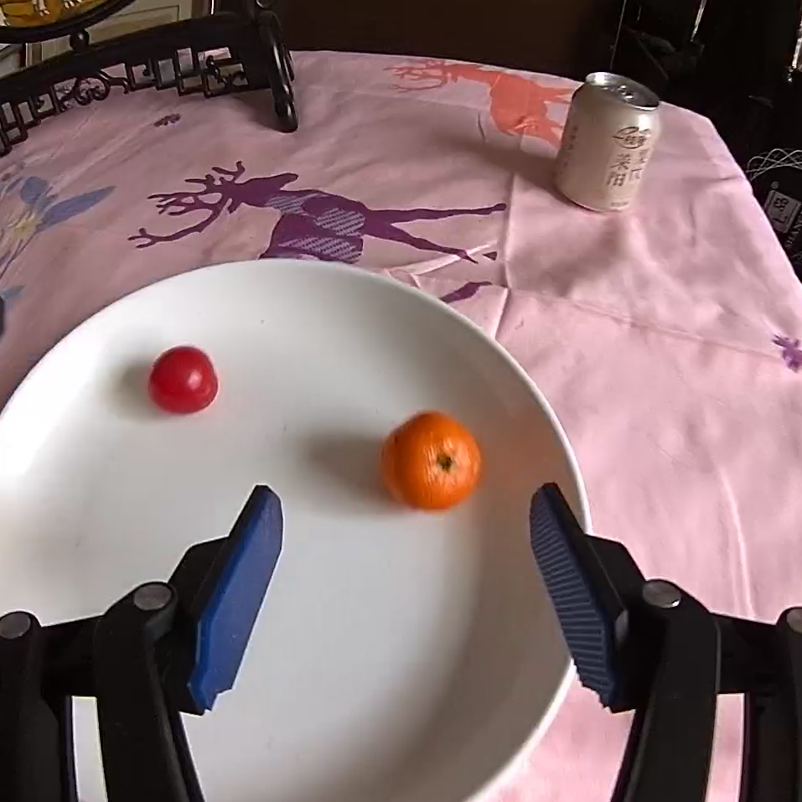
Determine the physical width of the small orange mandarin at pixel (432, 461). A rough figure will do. 4 cm.
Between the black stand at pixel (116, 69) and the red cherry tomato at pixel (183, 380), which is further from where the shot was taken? The black stand.
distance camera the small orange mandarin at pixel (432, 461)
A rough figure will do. 19 cm.
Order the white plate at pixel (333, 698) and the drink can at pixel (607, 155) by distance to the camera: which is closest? The white plate.
